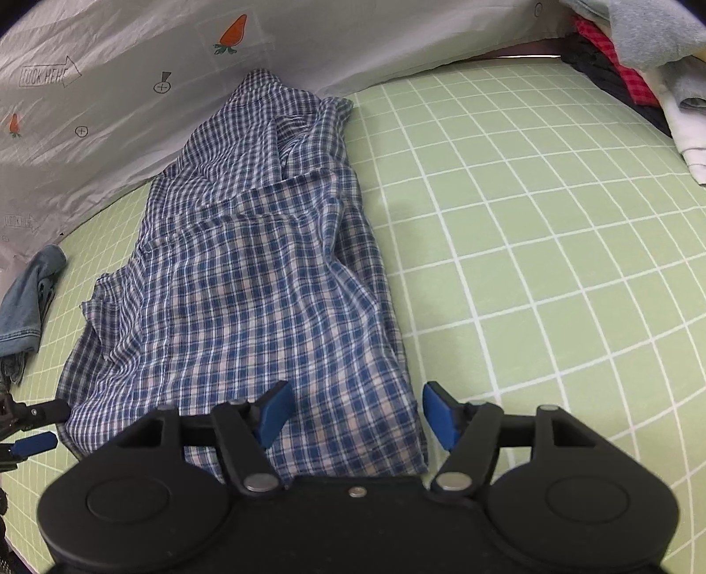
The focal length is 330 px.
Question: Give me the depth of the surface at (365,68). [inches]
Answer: About 14 in.

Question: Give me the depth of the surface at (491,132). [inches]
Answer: About 11 in.

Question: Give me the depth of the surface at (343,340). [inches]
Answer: About 7 in.

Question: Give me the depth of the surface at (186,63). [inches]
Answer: About 12 in.

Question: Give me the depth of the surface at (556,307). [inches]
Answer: About 7 in.

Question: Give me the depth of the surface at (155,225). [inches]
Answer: About 11 in.

